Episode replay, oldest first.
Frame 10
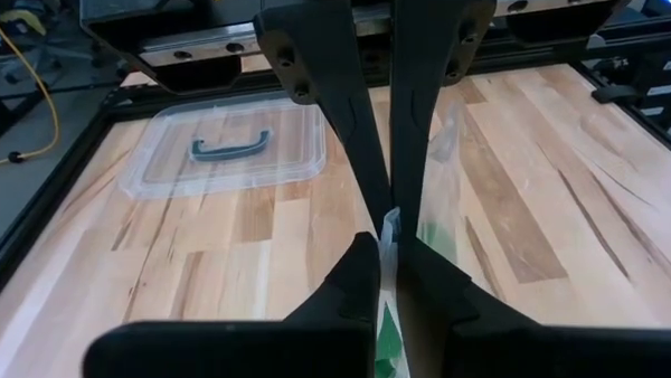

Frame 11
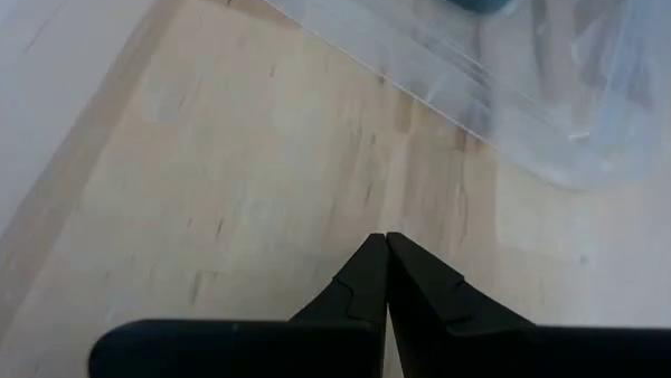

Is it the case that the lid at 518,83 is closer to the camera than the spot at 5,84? no
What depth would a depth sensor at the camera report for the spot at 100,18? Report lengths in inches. 5 in
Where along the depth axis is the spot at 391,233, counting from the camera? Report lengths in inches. 4 in
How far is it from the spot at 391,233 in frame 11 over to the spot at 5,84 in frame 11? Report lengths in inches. 5 in
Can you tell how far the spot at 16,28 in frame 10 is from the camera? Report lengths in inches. 106 in
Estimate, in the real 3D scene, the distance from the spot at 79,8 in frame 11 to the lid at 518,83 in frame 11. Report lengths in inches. 7 in
